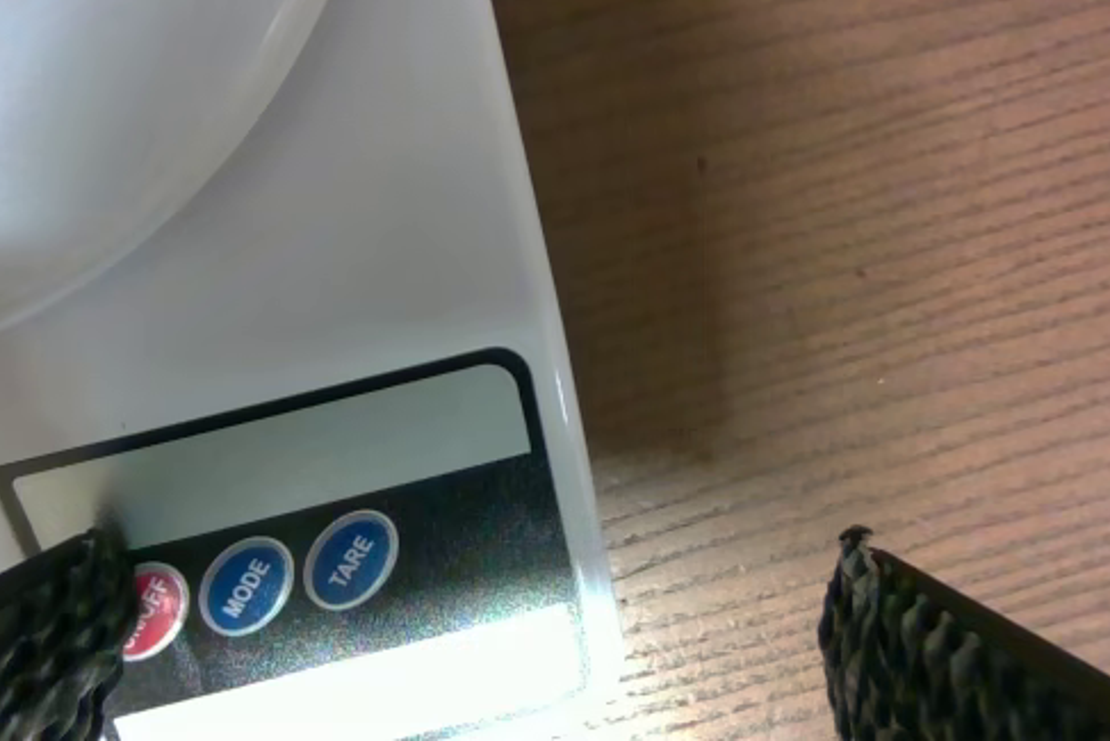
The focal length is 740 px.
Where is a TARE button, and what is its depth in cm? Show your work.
Location: (354, 550)
Opposite edges: (317, 543), (386, 578)
Size in pixels = √((386 - 317)² + (578 - 543)²) = 77 px
Real size ≈ 1.0 cm
Depth = focal length × real size / size in pixels = 740 × 1.0 / 77 = 9.6 cm
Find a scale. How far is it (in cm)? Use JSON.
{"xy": [288, 397], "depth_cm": 9.3}
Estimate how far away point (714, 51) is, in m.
0.12
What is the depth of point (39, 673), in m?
0.08
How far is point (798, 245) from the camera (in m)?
0.12
